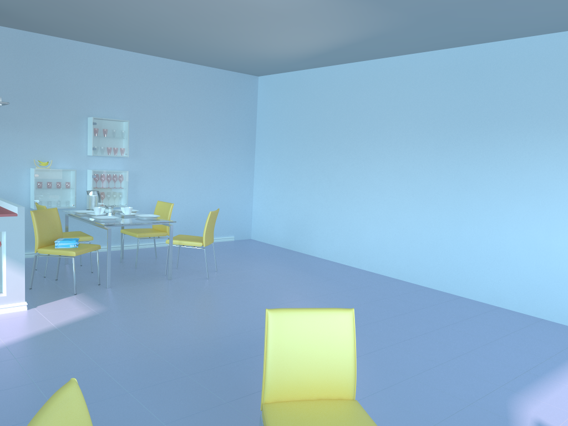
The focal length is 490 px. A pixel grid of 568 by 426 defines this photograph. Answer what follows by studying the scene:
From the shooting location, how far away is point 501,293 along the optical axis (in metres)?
4.57

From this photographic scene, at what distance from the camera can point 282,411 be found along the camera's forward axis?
68.0 inches

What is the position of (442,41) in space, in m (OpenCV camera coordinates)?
(1.57, -1.69, 4.87)

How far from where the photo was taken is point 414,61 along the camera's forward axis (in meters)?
5.42

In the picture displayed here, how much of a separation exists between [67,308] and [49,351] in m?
0.88

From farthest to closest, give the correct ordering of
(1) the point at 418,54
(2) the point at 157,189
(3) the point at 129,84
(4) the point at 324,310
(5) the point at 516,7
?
1. (2) the point at 157,189
2. (3) the point at 129,84
3. (1) the point at 418,54
4. (5) the point at 516,7
5. (4) the point at 324,310

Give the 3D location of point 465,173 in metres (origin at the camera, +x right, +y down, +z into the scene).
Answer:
(1.79, -0.39, 4.85)

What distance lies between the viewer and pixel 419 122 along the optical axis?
5.30m

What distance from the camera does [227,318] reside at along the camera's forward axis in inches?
152

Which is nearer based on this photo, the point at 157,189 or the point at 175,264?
the point at 175,264

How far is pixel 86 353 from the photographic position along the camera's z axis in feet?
10.0

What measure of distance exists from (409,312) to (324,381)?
2.61 m

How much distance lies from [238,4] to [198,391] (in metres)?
3.01

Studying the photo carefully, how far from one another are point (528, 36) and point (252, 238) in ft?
15.3

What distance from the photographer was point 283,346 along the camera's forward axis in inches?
71.3

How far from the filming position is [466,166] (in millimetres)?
4848

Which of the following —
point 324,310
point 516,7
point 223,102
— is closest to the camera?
point 324,310

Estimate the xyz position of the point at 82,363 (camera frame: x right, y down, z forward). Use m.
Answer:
(-1.19, 0.89, 2.90)

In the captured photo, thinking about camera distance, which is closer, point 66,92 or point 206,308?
point 206,308

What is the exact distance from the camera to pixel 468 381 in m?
2.94

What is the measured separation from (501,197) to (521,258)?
0.59m

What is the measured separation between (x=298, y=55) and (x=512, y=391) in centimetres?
432

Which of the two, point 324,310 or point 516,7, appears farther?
point 516,7
